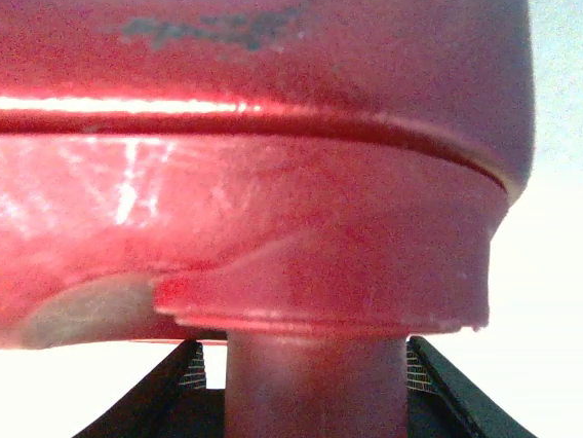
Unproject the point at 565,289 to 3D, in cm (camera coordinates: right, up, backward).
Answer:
(21.4, -5.5, -30.7)

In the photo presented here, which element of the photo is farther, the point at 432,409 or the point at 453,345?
the point at 453,345

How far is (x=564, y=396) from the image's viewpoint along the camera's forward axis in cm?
29.5

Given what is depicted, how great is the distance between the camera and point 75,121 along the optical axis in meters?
0.052

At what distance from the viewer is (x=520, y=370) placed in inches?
11.69

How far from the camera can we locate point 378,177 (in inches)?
2.22

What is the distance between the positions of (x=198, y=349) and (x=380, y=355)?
4.5cm

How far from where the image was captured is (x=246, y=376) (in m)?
0.060

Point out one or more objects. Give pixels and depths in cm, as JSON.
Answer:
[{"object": "red post", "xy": [314, 399], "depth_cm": 5.6}]

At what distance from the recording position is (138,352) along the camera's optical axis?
0.957 feet

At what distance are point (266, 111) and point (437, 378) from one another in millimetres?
56

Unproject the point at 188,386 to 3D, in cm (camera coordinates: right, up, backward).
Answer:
(-2.0, -3.2, -7.8)

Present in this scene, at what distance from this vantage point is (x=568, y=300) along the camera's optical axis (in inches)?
12.03

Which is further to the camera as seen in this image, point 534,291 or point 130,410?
point 534,291

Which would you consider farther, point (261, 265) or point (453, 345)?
point (453, 345)

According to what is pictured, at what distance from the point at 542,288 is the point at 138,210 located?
1.102 feet

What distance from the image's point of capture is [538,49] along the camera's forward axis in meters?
0.336

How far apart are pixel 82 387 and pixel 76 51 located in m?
0.300
